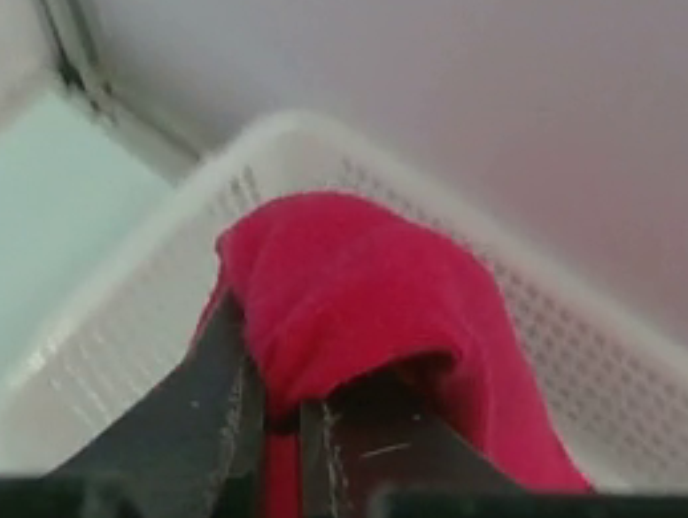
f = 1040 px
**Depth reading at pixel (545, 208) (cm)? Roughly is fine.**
52 cm.

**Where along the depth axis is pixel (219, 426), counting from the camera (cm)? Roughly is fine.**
9 cm.

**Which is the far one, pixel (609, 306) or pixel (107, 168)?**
Pixel (107, 168).

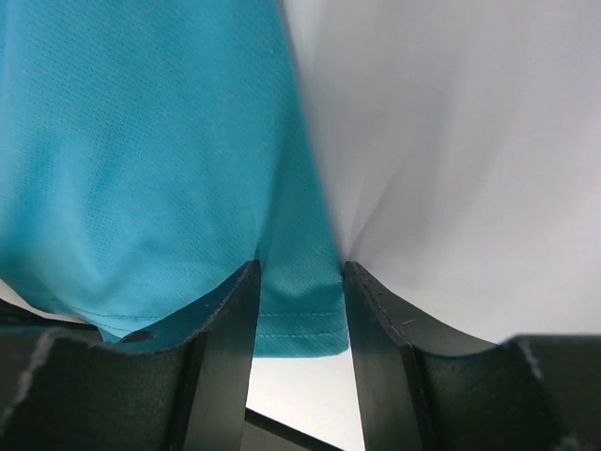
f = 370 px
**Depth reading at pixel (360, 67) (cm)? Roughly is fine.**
13 cm.

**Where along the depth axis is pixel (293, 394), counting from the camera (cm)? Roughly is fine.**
21 cm.

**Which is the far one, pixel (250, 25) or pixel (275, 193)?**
Pixel (275, 193).

